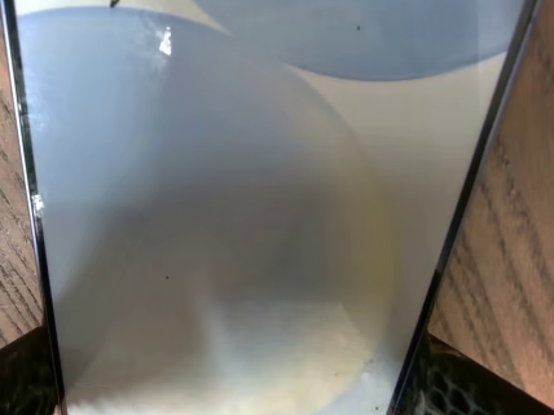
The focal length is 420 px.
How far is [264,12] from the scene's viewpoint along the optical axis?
65mm

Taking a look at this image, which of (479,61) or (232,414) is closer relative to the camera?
(479,61)

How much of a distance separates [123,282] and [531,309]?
8.9 cm

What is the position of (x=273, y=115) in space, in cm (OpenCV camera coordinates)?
(-0.1, -1.5, 7.1)

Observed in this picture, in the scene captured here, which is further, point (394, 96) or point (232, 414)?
point (232, 414)

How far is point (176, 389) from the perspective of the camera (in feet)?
0.30

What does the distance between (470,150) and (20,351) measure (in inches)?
3.61

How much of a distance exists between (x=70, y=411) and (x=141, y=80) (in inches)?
2.96

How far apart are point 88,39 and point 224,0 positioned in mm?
22

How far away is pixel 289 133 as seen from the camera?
0.07 meters

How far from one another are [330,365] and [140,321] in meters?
0.04

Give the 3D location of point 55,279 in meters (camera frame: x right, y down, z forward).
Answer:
(-0.044, 0.014, 0.079)

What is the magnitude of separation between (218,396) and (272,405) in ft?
0.04

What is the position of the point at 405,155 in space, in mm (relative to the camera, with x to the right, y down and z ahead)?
(22, -9, 77)

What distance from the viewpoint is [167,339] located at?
86mm

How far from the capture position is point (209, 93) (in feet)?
0.23

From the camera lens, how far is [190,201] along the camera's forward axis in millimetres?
75

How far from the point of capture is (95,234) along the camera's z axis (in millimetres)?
76

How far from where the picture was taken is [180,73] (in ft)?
0.22

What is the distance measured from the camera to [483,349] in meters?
0.10
